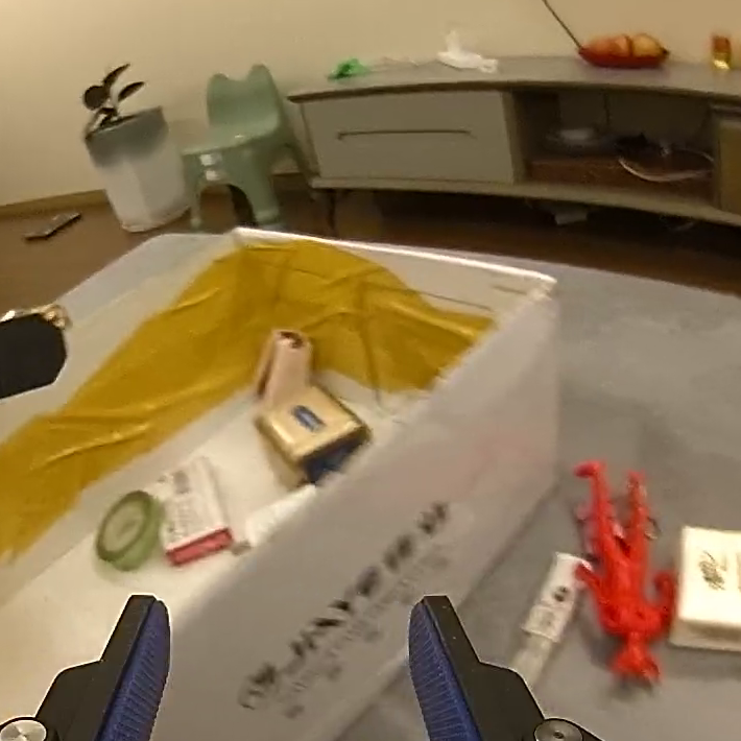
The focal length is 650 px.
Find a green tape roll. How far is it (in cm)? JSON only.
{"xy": [124, 543], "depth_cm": 36.2}
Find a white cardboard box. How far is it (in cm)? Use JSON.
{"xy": [287, 631], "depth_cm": 19.9}
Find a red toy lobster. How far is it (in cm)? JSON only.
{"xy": [617, 547], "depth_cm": 26.3}
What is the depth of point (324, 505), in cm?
19.1
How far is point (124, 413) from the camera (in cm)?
39.1
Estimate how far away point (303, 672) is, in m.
0.213
